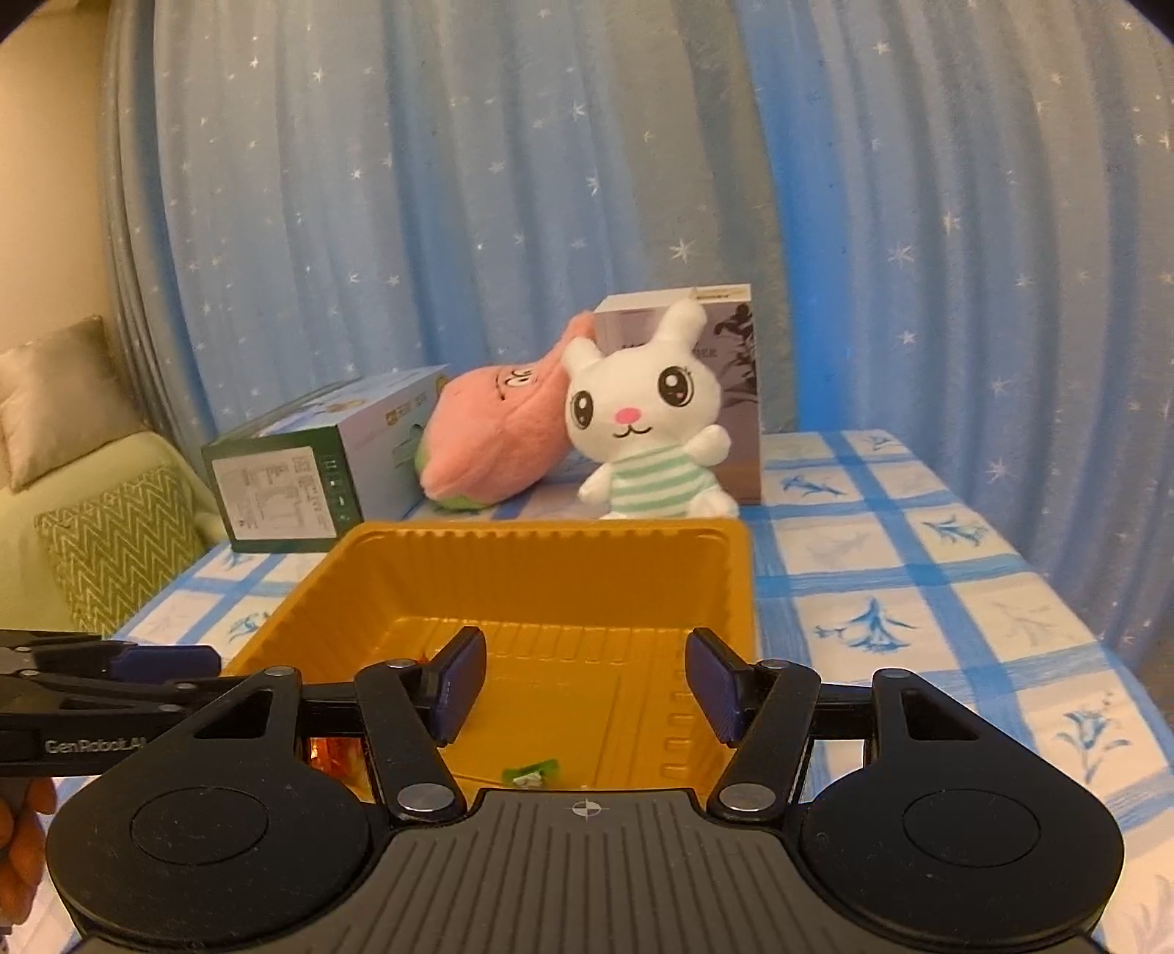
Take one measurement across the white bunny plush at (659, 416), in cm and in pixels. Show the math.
Actual span ≈ 11.8 cm
Endpoints: (568, 432), (719, 406)
Span in the image = √((719 − 568)² + (432 − 406)²) = 153 px
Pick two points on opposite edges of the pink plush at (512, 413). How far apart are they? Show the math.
Actual span ≈ 12.5 cm
Endpoints: (489, 367), (544, 475)
Span in the image = √((544 − 489)² + (475 − 367)²) = 121 px
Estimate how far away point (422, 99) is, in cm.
64.3
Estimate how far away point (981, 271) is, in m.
0.461
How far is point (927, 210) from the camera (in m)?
0.463
